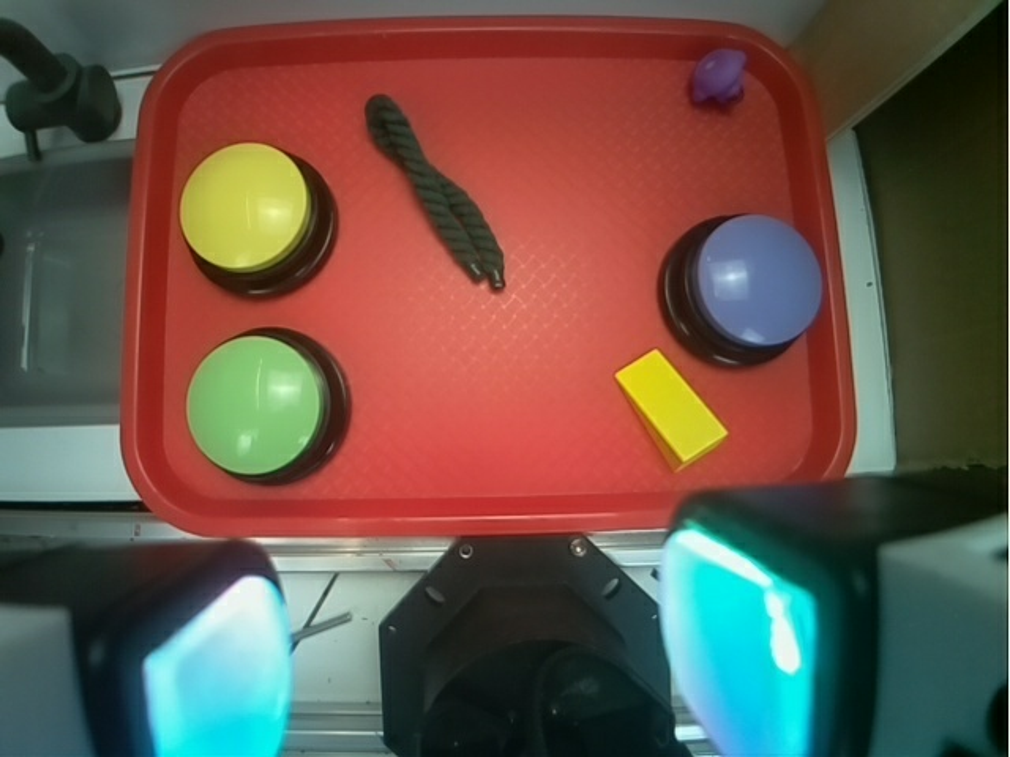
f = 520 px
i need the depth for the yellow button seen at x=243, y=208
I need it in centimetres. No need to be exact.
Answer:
The depth is 27 centimetres.
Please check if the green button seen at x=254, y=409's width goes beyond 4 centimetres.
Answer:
yes
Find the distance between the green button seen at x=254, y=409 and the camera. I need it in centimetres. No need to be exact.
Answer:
About 26 centimetres from the camera.
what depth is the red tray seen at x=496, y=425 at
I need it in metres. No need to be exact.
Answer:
About 0.29 metres from the camera.
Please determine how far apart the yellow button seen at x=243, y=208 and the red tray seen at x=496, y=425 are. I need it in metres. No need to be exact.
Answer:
Somewhere around 0.18 metres.
